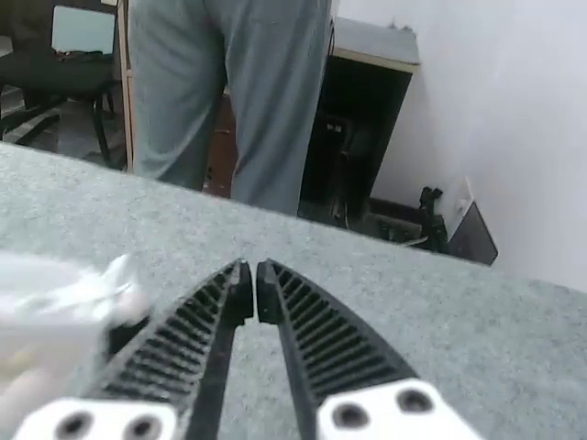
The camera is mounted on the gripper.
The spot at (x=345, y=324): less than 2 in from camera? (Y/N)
N
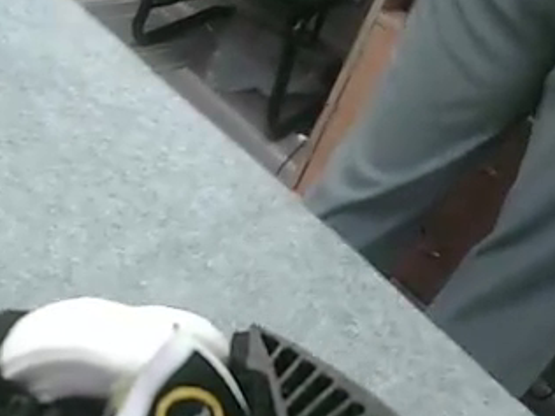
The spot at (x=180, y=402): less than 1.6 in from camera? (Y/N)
N
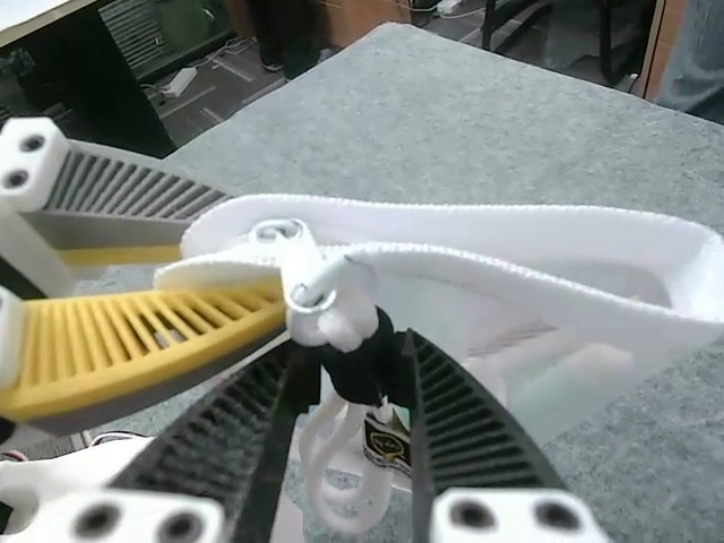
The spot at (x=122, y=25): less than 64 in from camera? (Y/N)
N
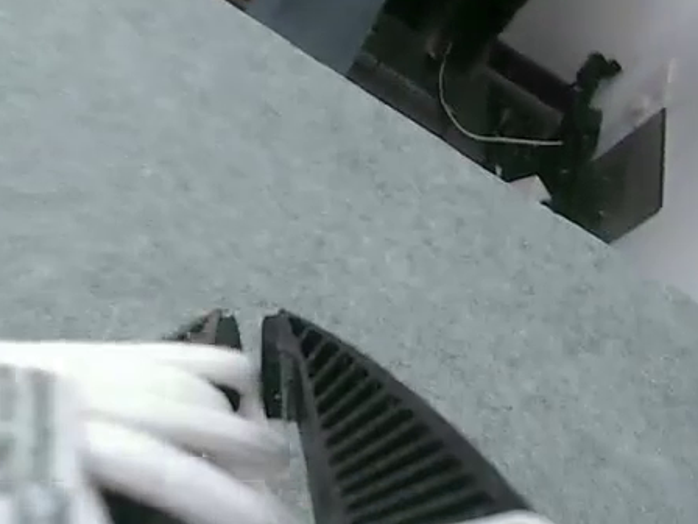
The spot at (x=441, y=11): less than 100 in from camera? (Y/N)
Y
